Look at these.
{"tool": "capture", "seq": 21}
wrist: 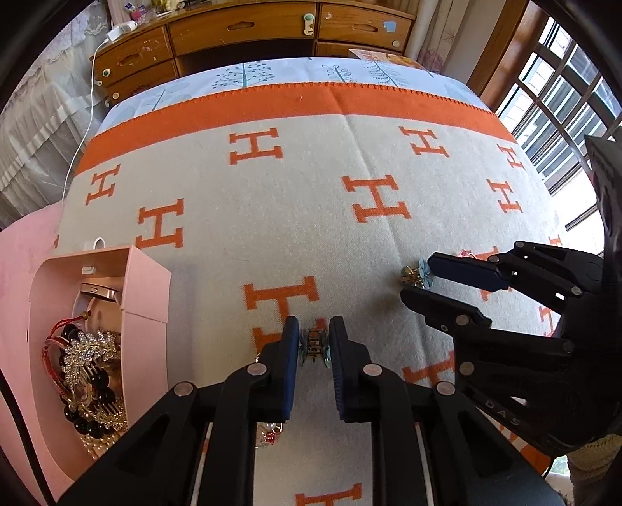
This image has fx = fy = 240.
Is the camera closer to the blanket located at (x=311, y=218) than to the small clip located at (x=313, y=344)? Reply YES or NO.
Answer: NO
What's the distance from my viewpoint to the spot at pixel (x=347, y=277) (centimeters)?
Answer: 15.4
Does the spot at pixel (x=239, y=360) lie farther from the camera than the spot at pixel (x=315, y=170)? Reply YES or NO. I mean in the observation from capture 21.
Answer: NO
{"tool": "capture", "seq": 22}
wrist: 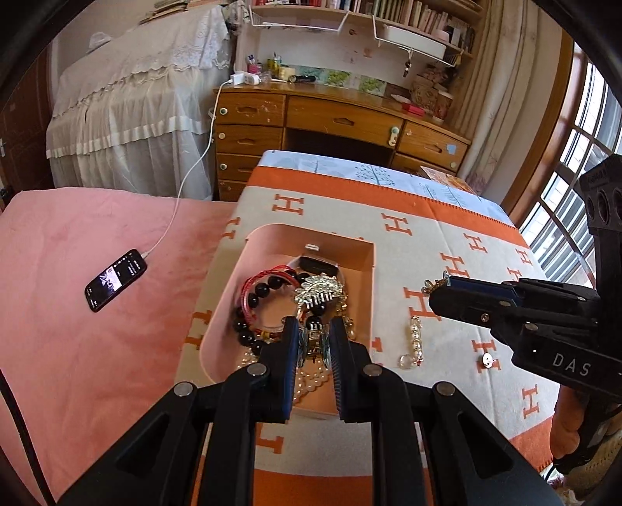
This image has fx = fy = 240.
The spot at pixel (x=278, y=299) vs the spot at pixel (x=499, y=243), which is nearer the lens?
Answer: spot at pixel (x=278, y=299)
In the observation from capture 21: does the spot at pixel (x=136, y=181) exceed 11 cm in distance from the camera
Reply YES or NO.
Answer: YES
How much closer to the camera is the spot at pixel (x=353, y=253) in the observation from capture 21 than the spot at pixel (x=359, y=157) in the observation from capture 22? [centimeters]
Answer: 84.5
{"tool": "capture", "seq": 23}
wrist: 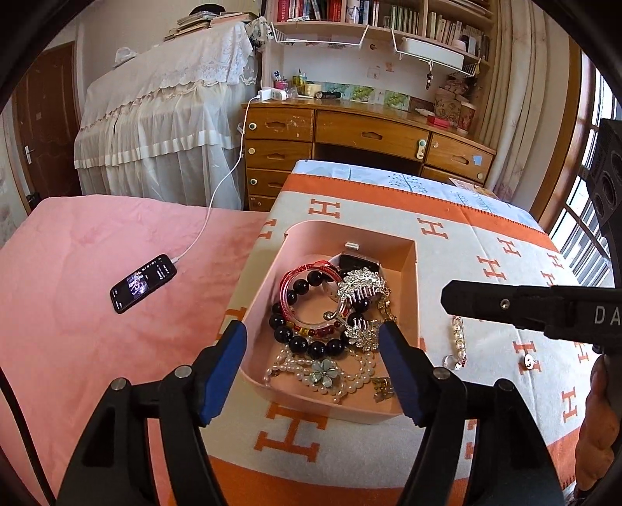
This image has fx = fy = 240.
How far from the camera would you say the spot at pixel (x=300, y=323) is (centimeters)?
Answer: 19.5
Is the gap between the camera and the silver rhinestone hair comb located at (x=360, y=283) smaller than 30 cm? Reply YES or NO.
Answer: YES
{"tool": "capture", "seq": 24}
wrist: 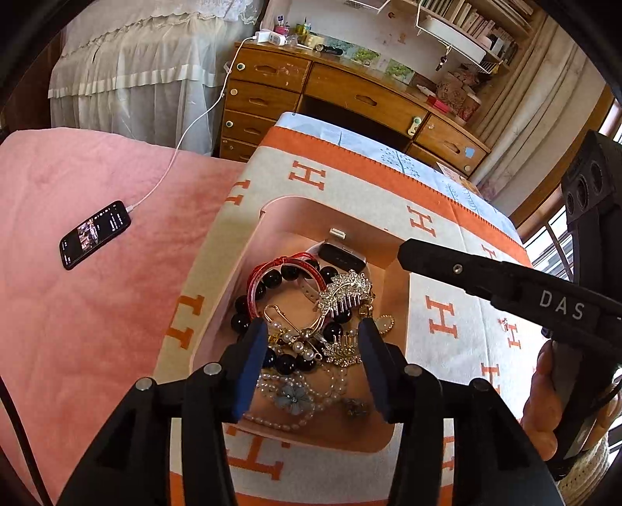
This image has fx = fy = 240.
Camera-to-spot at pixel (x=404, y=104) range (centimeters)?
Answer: 73.2
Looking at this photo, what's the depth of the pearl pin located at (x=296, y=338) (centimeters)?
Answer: 16.1
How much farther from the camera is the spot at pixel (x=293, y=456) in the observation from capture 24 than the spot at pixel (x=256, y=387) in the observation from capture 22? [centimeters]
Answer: 5.6
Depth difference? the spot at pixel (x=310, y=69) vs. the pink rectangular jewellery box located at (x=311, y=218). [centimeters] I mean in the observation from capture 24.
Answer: 48.9
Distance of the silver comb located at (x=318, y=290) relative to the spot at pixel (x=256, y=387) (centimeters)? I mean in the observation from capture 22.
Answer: 14.6
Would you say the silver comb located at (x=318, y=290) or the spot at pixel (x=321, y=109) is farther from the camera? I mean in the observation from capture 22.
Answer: spot at pixel (x=321, y=109)
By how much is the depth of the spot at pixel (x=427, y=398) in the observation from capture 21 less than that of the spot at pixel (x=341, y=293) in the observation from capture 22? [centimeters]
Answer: 16.6
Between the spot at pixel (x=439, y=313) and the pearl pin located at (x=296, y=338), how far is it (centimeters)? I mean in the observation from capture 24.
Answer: 17.1
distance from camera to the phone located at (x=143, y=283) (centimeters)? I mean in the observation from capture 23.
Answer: 39.9
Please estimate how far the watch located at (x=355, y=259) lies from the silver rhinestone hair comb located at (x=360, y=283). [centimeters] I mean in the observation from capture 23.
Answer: 4.8
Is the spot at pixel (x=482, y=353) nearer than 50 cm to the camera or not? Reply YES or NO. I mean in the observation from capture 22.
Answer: YES
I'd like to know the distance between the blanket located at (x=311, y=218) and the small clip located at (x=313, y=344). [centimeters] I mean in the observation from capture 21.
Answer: 8.6
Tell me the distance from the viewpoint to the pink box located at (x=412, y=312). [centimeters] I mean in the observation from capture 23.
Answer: 18.4
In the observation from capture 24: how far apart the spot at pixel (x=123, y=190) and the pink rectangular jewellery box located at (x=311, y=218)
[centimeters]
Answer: 41.2
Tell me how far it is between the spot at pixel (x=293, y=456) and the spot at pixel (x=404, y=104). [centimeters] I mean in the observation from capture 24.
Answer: 104.2
